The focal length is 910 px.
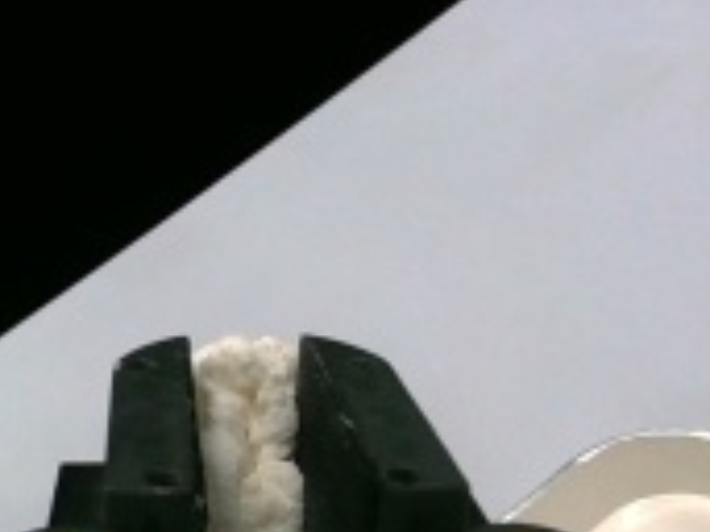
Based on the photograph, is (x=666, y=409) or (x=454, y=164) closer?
(x=666, y=409)

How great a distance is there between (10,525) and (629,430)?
0.241 meters

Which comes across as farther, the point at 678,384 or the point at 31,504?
the point at 31,504

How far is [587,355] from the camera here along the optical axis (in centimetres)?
31.2

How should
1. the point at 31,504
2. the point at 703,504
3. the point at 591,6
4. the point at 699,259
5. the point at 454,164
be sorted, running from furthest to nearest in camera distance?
1. the point at 591,6
2. the point at 454,164
3. the point at 31,504
4. the point at 699,259
5. the point at 703,504

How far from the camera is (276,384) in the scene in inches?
4.37

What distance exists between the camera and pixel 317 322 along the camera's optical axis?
38.7cm

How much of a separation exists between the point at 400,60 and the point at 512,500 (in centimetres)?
35.7

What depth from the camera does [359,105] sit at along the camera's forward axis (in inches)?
21.58

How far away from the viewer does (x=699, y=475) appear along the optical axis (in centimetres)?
24.8

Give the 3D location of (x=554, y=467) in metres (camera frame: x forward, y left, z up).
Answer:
(0.279, -0.057, -0.060)

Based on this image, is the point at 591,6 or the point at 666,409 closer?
the point at 666,409

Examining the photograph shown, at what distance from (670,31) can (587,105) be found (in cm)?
5.8

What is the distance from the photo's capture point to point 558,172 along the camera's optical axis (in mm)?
406

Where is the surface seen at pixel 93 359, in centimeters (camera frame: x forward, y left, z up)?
(43.6, 13.1, -4.6)

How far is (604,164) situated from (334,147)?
0.544 feet

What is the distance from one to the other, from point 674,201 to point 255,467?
29.1cm

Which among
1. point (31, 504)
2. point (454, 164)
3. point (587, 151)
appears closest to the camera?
point (31, 504)

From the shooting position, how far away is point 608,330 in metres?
0.319

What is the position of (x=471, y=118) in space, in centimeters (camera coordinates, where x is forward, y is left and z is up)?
(47.6, -5.4, 7.2)

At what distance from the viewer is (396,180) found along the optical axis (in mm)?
457

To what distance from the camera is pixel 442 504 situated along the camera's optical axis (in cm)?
7.6

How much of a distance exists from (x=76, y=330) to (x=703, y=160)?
0.985 feet
